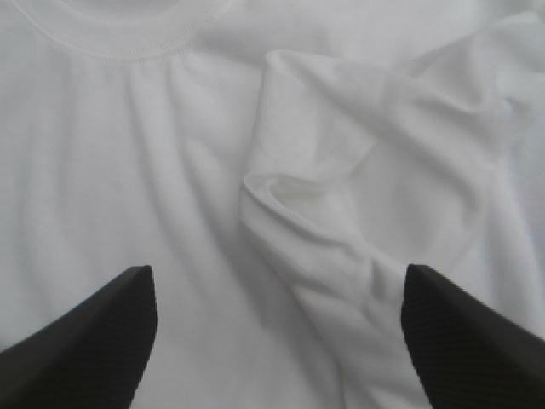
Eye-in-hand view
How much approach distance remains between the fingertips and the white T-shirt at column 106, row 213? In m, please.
It's 0.123m.

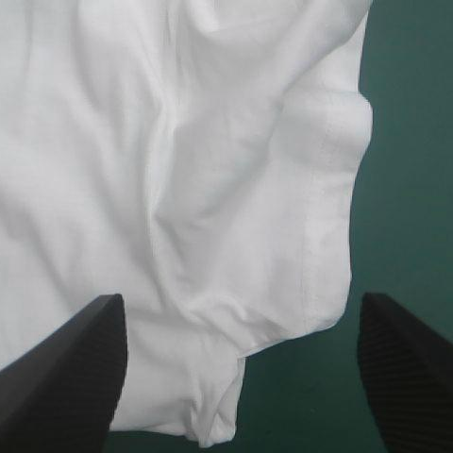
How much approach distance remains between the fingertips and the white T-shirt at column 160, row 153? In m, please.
It's 0.122m.

